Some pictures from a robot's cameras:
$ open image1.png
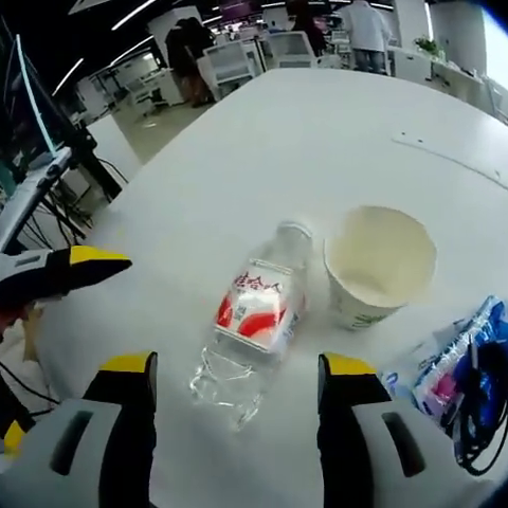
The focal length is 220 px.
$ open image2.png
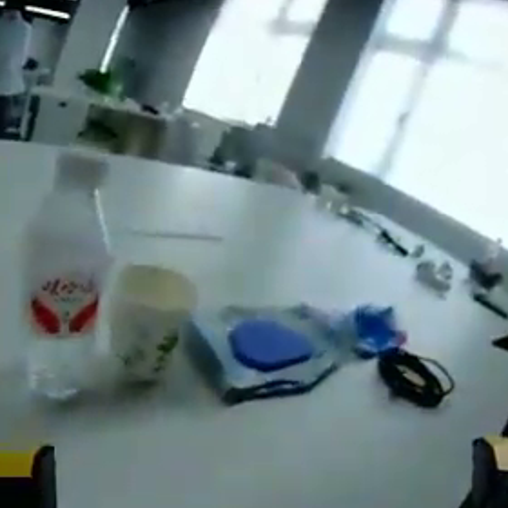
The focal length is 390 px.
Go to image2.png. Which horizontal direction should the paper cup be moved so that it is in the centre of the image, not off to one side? right
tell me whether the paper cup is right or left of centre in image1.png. right
